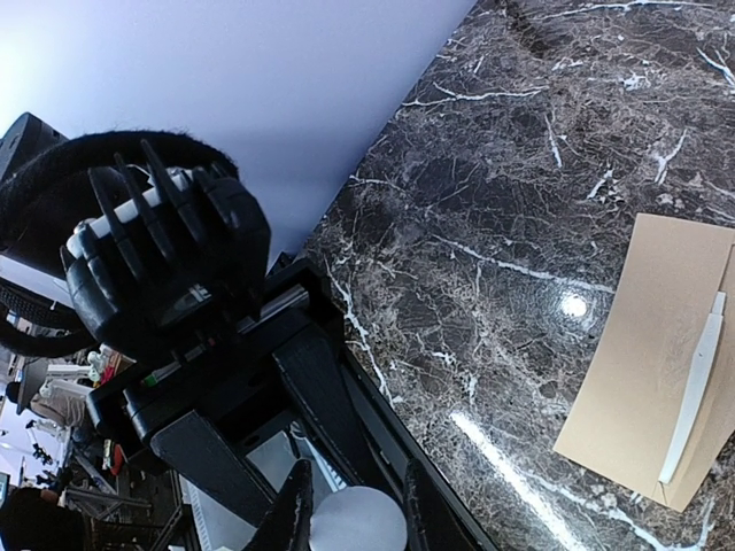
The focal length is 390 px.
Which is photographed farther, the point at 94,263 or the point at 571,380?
the point at 571,380

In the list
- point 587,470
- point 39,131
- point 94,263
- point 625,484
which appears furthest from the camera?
point 587,470

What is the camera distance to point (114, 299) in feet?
0.168

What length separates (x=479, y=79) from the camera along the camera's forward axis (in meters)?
0.520

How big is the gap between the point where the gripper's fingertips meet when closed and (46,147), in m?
0.156

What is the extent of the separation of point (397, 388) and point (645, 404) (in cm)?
25.8

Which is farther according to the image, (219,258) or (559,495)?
(559,495)

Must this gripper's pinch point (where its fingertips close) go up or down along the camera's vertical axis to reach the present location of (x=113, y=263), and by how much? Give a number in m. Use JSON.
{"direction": "up", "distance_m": 0.054}

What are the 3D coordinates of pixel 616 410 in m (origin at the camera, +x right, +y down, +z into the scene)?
(0.199, 0.103, 0.246)

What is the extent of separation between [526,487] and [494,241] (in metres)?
0.248

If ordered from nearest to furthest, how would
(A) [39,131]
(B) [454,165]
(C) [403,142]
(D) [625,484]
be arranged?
(A) [39,131] → (D) [625,484] → (B) [454,165] → (C) [403,142]

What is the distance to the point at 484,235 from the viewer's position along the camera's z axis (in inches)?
16.38

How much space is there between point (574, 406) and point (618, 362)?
5.0 cm

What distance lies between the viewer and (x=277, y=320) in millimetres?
134

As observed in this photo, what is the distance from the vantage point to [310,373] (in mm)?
123

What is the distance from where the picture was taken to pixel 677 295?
0.239 m

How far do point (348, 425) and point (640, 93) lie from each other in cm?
43.8

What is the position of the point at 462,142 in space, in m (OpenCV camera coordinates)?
(0.141, -0.179, 0.496)

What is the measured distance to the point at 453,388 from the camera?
0.370m

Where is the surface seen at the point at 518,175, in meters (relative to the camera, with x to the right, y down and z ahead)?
(0.182, -0.114, 0.409)

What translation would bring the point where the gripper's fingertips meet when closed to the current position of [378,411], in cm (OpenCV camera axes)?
(2.4, 10.1, 33.4)

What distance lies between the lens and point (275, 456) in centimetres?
53.1

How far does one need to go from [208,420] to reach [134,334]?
52mm

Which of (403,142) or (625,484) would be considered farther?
(403,142)

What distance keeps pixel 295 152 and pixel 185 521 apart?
73.1cm

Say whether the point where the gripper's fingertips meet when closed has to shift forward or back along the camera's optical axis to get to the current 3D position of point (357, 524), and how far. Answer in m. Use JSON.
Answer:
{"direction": "back", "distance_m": 0.029}

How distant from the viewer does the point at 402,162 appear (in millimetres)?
578
